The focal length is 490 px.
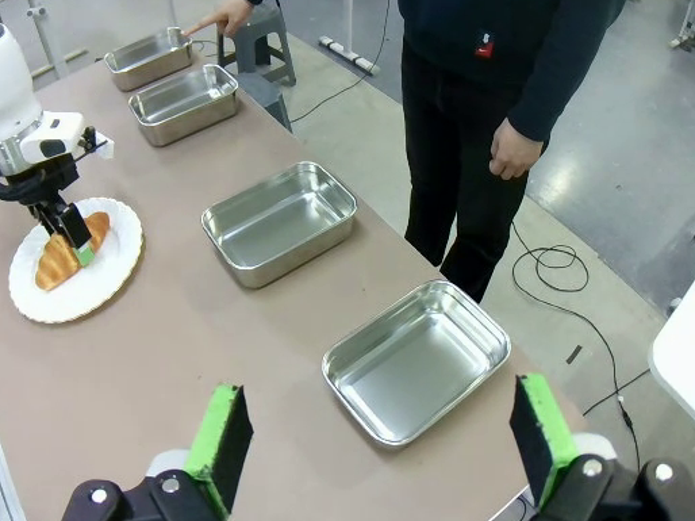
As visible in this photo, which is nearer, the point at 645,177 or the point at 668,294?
the point at 668,294

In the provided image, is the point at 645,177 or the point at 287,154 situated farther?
the point at 645,177

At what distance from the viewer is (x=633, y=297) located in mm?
1620

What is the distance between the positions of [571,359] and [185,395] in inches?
52.83

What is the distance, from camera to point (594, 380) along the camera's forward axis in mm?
1426

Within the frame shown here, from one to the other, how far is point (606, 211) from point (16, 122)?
2.078m

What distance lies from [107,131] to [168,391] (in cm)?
55.5

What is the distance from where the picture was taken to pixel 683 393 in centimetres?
51.5

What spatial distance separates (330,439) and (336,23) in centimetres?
304.0

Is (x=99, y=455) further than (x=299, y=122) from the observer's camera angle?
No

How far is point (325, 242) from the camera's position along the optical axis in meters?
0.625

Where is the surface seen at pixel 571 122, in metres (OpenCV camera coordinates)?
(1.163, -0.717, 2.293)

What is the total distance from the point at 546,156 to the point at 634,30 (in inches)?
85.53

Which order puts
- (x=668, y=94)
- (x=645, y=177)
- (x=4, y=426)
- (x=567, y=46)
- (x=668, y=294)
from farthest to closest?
(x=668, y=94) > (x=645, y=177) > (x=668, y=294) > (x=567, y=46) > (x=4, y=426)

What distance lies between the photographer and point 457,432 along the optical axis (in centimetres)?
49.6

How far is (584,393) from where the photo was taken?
1.404 metres

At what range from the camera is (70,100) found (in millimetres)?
907

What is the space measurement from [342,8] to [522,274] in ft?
7.899

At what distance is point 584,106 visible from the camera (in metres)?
2.390

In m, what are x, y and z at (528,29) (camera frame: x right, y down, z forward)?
(0.280, -0.360, 0.667)

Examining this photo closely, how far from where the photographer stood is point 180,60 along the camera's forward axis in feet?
3.055

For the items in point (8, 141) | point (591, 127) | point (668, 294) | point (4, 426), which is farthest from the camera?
point (591, 127)

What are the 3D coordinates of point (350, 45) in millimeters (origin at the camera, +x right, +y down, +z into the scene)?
(16, -1208, 2570)
